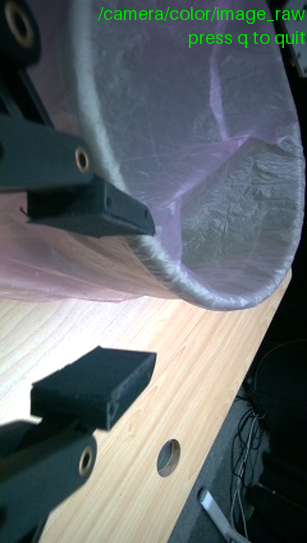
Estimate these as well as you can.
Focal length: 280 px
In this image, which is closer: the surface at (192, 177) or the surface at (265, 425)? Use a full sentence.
Checking the surface at (192, 177) against the surface at (265, 425), the one with less depth is the surface at (192, 177).
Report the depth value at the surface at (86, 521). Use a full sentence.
Relative to the camera, the surface at (86, 521) sits at a depth of 30.7 cm.
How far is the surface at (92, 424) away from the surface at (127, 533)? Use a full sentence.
distance from the surface at (92, 424) to the surface at (127, 533) is roughly 39.7 cm
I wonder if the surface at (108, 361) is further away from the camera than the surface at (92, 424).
yes
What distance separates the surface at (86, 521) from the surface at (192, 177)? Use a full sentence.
The distance separating the surface at (86, 521) and the surface at (192, 177) is roughly 38.2 cm.
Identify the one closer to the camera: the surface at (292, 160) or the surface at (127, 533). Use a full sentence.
Of the two, the surface at (292, 160) and the surface at (127, 533), the one nearest the camera is the surface at (292, 160).
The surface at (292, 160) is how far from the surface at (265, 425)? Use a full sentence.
distance from the surface at (265, 425) to the surface at (292, 160) is roughly 207.6 cm
